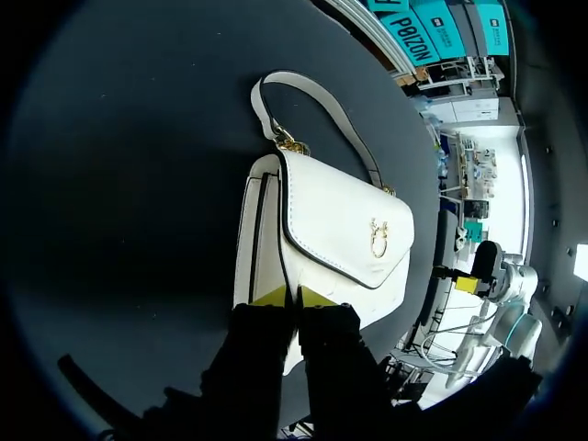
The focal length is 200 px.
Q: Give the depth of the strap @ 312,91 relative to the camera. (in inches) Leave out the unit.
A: 6.5
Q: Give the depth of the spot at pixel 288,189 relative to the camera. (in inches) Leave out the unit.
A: 4.0
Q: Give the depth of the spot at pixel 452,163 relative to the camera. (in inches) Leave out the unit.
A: 118.9
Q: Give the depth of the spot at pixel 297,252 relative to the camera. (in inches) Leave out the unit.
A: 4.1
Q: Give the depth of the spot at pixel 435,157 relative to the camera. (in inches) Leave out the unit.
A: 22.4
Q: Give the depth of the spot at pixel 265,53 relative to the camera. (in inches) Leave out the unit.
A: 5.2
